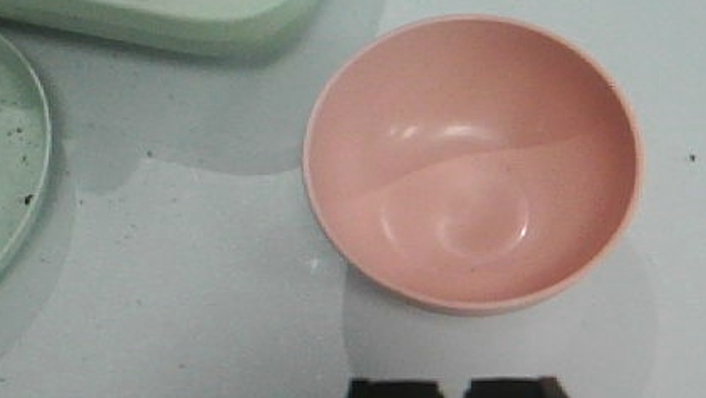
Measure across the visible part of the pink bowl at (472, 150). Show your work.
True span ≈ 12.8 cm
Opposite edges: (362, 270), (579, 53)
Span in the image = √((579 - 362)² + (270 - 53)²) = 307 px
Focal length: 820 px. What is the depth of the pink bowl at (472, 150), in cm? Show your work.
Depth = focal length × true span / span in the image = 820 × 12.8 / 307 = 34.2 cm
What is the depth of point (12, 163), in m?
0.373
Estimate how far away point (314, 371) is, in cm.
33.6
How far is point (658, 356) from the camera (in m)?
0.338
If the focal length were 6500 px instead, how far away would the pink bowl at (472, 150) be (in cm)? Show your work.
Depth = focal length × true span / span in the image = 6500 × 12.8 / 307 = 271.0 cm
